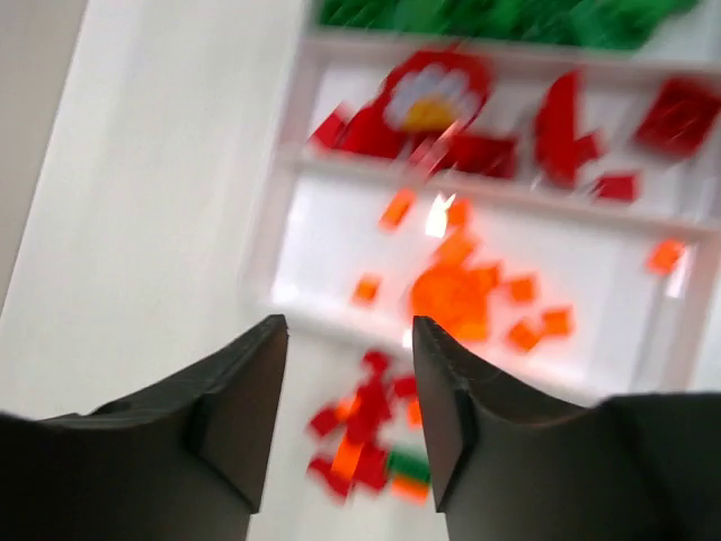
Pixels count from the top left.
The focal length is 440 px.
If a sheet were pulled sideways across the picture so it covered the small orange lego near <665, 258> before the small orange brick near <403, 200>, which side would it come from, right or left? Answer: Right.
Which vertical edge of the picture, right or left, is furthest from the small orange lego near <665, 258>? Answer: Left.
